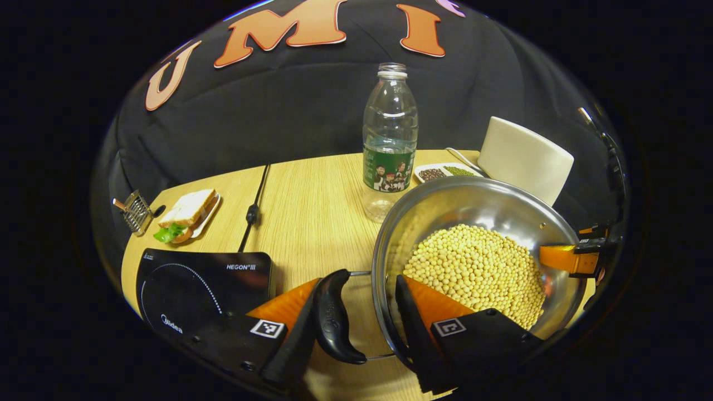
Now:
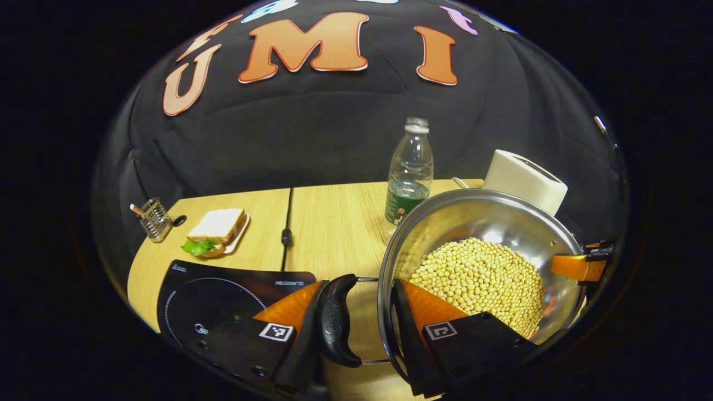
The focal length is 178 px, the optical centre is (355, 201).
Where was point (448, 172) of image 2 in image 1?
[441, 142]
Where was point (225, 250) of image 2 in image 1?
[192, 235]
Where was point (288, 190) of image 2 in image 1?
[264, 167]
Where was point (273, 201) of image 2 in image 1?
[248, 180]
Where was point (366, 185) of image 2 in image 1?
[349, 156]
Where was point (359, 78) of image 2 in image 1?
[338, 50]
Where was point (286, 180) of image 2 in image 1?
[263, 158]
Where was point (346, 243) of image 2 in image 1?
[321, 219]
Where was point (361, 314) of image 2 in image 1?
hidden
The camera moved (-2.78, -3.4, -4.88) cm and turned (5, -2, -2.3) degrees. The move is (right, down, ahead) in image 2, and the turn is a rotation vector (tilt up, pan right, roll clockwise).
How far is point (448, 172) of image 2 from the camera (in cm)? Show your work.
Same point in image 1: (441, 142)
Lens distortion: too large to triangulate
Depth ≈ 58.1 cm
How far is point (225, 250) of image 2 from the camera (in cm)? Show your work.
Same point in image 1: (192, 235)
Lens distortion: too large to triangulate
Depth ≈ 25.5 cm
